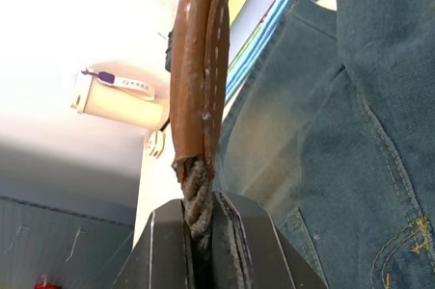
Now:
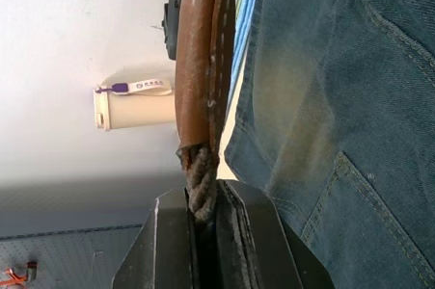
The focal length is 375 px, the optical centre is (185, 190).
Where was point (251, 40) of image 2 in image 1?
[246, 82]
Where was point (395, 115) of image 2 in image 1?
[354, 193]
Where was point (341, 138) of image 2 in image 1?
[301, 196]
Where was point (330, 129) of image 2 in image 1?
[293, 186]
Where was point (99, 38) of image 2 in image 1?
[104, 23]
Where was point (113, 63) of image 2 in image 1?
[108, 51]
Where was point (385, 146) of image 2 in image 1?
[336, 216]
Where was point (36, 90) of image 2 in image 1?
[22, 47]
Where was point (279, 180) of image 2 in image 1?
hidden
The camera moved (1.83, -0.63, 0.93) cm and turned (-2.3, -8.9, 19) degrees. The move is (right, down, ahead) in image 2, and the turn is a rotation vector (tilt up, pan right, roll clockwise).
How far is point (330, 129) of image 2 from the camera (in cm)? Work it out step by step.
Match in image 1: (293, 186)
Lens distortion: small
Without the rotation = (293, 186) rotated by (2.3, 8.9, -19) degrees = (349, 123)
Disparity in x = 349 − 330 = 19 px
Pixels from centre = 349 − 185 = 164 px
Depth = (focal length × move right − pixels from centre × move ahead) ÷ disparity = (375 × 1.83 − 164 × 0.93) ÷ 19 = (686.25 − 152.52) ÷ 19 = 533.73 ÷ 19 = 28.1 cm
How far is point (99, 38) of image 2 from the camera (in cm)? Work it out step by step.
Match in image 1: (104, 23)
Lens distortion: small
Without the rotation = (104, 23) rotated by (2.3, 8.9, -19) degrees = (110, 36)
Disparity in x = 110 − 99 = 11 px
Pixels from centre = 110 − 185 = -75 px
Depth = (focal length × move right − pixels from centre × move ahead) ÷ disparity = (375 × 1.83 − (-75) × 0.93) ÷ 11 = (686.25 − (-69.75)) ÷ 11 = 756 ÷ 11 = 68.7 cm
